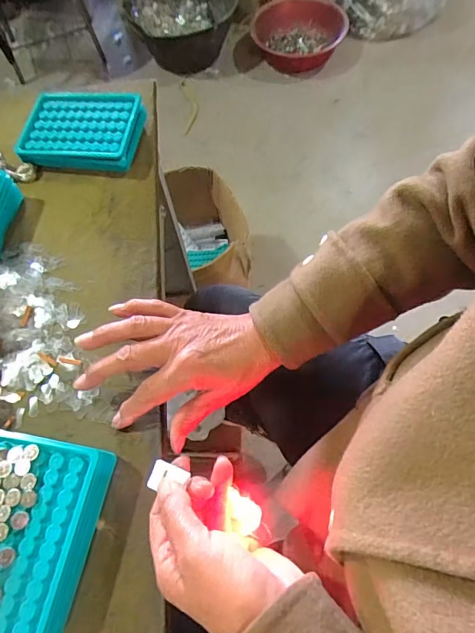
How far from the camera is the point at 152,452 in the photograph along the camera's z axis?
13.40 inches

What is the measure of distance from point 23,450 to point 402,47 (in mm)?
1928

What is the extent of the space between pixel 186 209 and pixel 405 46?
47.87 inches

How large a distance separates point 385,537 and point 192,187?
1.005 metres

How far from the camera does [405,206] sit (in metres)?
0.325

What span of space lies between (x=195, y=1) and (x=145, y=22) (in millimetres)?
246

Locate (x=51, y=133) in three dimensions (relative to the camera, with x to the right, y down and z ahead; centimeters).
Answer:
(-21.0, -20.7, 46.9)

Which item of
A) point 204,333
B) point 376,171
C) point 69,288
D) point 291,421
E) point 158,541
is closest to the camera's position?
point 158,541

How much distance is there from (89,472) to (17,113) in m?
1.779

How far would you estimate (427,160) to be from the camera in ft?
4.502

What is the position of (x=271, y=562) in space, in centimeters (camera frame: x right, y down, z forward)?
(2.2, 16.3, 27.6)

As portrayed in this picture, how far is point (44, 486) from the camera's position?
302mm

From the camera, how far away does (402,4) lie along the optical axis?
4.982 ft

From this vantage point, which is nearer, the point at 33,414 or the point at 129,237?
the point at 33,414

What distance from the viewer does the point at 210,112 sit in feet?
5.039

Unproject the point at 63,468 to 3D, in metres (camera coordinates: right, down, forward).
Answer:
(-0.129, 0.113, 0.309)

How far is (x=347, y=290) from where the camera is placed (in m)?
0.324

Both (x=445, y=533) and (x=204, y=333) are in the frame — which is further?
(x=204, y=333)

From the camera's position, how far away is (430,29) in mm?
1645

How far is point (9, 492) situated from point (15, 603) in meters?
0.069

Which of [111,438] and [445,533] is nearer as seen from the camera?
[445,533]

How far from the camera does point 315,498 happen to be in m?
0.343

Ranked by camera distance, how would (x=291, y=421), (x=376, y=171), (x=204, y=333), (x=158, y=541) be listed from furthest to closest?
(x=376, y=171), (x=291, y=421), (x=204, y=333), (x=158, y=541)
